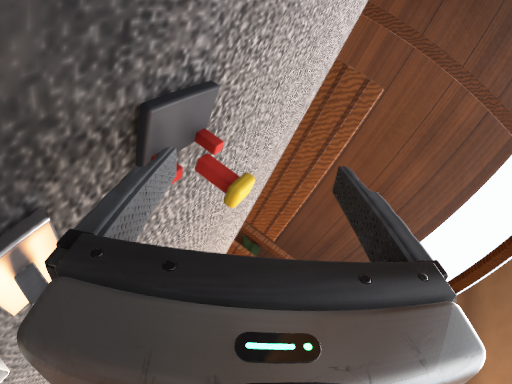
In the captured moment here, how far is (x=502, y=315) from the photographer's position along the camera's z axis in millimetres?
1775

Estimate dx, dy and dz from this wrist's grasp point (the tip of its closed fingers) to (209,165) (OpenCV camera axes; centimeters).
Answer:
(-4.7, -0.9, 5.3)

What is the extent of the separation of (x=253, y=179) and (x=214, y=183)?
40mm

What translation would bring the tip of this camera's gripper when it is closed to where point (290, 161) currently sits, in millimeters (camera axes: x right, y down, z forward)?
(230, -186, 1543)

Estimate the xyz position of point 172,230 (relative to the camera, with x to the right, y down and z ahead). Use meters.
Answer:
(-0.161, 0.074, 0.491)

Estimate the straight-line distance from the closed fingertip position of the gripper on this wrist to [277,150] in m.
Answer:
0.73

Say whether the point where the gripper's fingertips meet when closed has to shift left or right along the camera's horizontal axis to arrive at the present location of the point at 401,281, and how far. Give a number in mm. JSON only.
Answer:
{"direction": "right", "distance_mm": 46}

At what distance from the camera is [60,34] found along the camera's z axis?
0.10 m

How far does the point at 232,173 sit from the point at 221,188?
1.9cm

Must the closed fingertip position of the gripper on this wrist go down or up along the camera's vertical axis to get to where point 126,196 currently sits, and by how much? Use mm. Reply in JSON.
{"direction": "down", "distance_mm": 19}

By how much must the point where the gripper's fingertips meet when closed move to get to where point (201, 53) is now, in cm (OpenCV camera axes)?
(-5.4, -11.8, 2.4)

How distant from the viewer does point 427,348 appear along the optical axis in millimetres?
49

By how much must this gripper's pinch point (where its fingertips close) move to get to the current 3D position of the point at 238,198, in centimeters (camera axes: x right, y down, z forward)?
(-1.7, 2.3, 4.4)

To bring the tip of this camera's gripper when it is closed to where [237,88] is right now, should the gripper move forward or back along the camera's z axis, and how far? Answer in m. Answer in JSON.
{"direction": "forward", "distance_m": 0.143}

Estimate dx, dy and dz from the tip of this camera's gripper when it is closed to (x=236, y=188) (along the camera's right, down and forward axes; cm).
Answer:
(-1.9, 1.4, 3.9)

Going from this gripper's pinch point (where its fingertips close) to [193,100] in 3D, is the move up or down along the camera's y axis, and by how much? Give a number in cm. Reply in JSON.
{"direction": "up", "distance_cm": 7.3}

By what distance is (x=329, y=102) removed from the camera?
55.81 inches

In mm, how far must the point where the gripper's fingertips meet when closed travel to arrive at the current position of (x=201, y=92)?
108

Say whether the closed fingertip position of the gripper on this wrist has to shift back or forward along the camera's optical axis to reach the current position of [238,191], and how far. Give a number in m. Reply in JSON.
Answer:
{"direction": "forward", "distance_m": 0.039}

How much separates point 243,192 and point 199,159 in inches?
2.24
